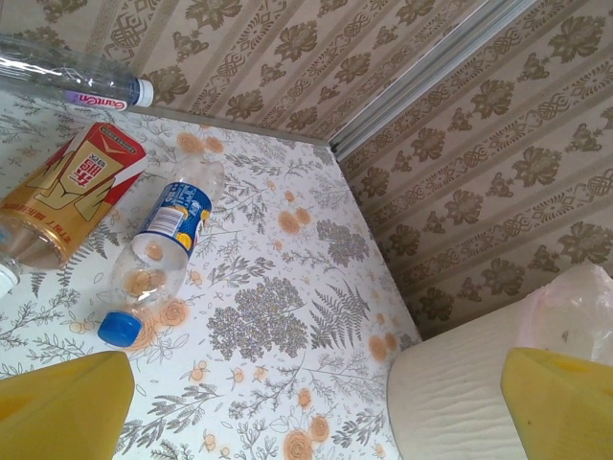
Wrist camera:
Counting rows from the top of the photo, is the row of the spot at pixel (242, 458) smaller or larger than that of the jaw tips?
The row number is larger for the spot at pixel (242, 458).
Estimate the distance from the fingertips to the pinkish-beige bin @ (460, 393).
My estimate: 43cm.
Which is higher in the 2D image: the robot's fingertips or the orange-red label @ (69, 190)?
The orange-red label @ (69, 190) is higher in the 2D image.
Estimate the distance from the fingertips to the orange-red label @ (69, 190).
My estimate: 30cm.
